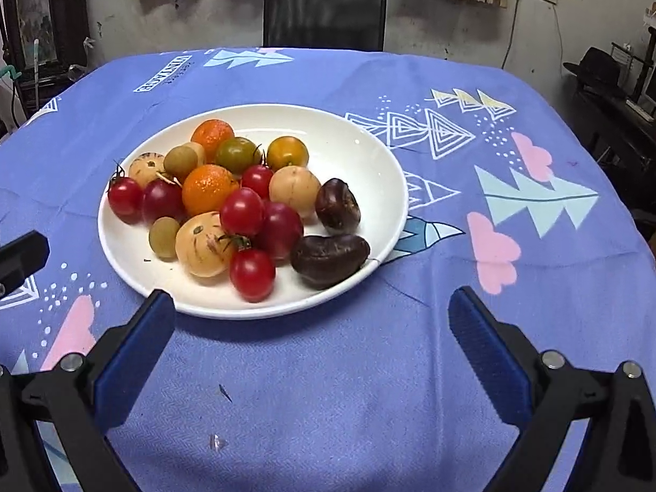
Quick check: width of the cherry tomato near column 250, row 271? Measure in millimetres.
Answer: 29 mm
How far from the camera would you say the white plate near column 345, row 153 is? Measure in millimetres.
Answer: 319 mm
